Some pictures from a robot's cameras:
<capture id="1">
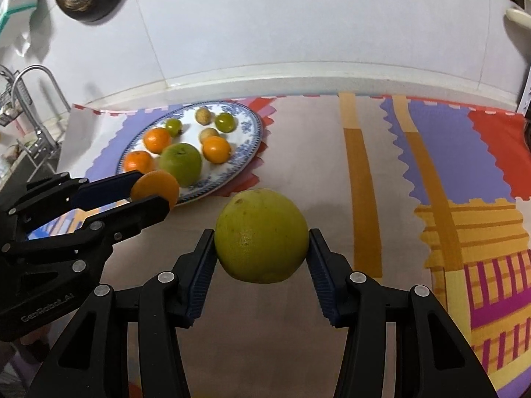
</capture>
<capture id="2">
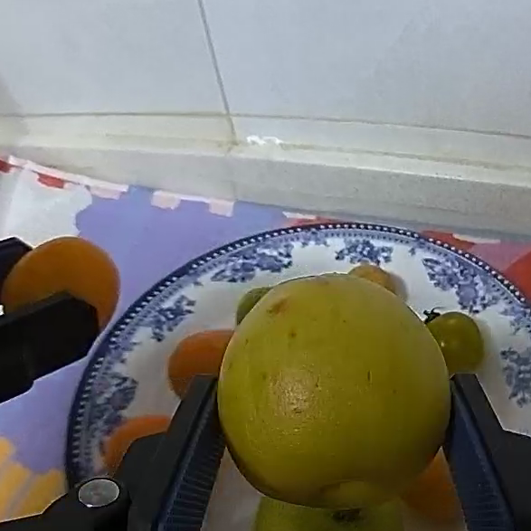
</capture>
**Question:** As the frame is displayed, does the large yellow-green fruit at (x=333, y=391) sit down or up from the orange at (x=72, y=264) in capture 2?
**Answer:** Down

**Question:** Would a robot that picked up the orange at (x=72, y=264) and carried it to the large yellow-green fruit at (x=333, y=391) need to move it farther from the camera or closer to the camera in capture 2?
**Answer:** Closer

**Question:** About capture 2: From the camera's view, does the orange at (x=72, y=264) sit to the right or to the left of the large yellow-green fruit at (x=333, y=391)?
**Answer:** Left

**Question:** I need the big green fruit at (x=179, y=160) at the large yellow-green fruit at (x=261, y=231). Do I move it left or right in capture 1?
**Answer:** Right

